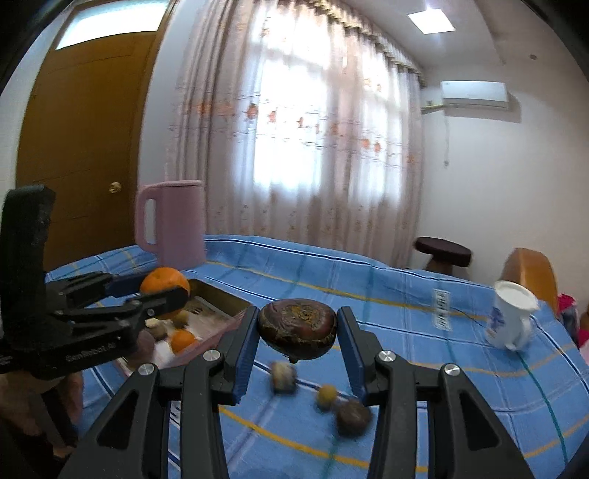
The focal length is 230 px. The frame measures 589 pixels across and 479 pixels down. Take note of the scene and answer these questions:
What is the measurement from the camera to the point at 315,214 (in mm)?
1552

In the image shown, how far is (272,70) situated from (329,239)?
1214 millimetres

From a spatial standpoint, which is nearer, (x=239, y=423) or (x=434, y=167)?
(x=239, y=423)

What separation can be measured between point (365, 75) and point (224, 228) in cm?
169.4

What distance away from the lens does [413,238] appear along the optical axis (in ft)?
7.62

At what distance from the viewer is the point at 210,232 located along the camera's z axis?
1173mm

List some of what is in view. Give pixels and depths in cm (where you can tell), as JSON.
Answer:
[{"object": "blue checked tablecloth", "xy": [405, 332], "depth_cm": 32.6}, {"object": "white mug", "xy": [510, 319]}, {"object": "dark brown fruit", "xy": [297, 332], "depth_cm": 9.6}, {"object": "box", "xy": [217, 332]}]

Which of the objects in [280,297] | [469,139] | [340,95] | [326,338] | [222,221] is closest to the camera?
[326,338]

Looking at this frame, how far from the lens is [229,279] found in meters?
0.48

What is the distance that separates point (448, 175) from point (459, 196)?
25.9cm

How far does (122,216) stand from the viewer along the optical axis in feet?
3.01

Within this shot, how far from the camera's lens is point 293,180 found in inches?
54.26

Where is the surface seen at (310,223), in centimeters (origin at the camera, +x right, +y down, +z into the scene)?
(9.0, -20.9, 155.5)

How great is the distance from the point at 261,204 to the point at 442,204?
1.99 metres

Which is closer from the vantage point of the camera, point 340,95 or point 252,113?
point 252,113

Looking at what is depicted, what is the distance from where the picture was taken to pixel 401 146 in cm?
187.8

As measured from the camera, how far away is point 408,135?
187.0 cm

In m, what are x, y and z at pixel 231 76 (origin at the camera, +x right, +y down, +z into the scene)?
(-0.356, -0.966, 0.913)
